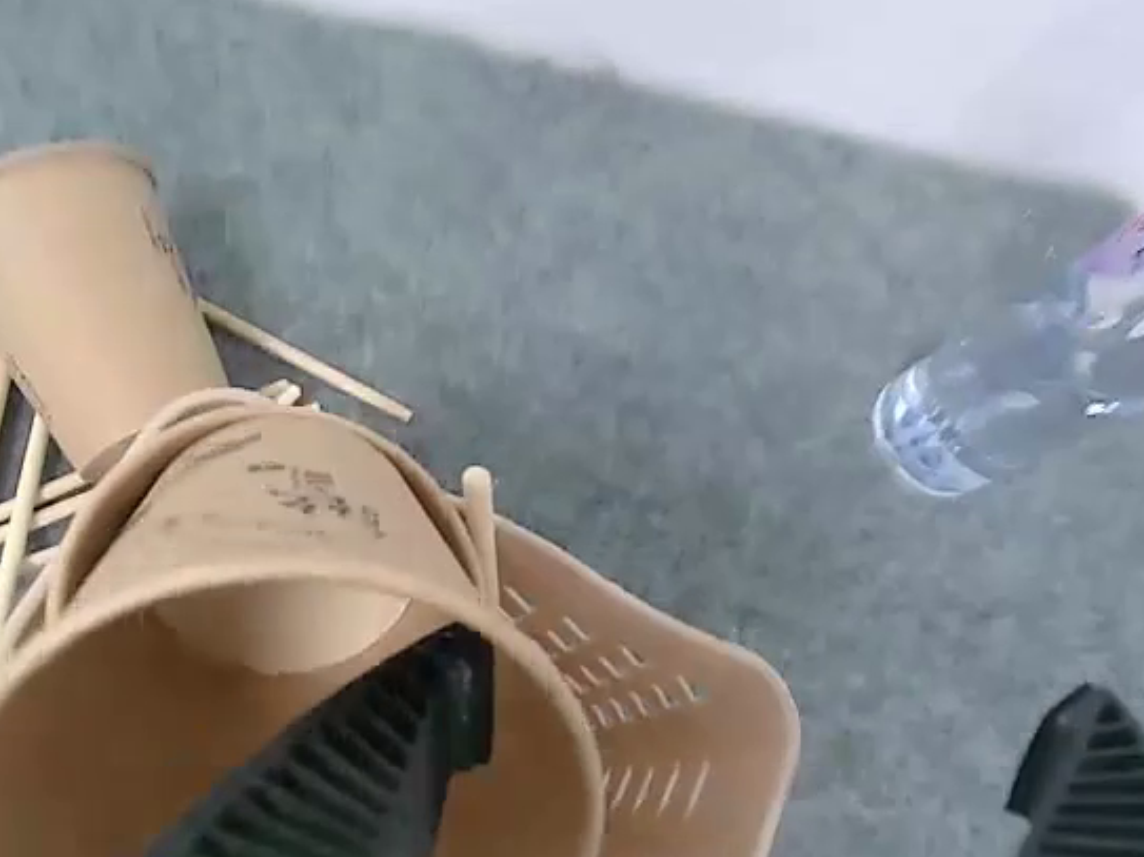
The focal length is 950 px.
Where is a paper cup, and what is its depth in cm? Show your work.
Position in the image: (49, 238)
Edge pixels: (0, 156), (169, 400)
Span in pixels = √((169 − 0)² + (400 − 156)²) = 297 px
Real span ≈ 9.1 cm
Depth = focal length × real span / span in pixels = 950 × 9.1 / 297 = 29.1 cm
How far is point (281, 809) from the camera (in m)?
0.09
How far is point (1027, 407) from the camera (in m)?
0.39
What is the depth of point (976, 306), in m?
0.50
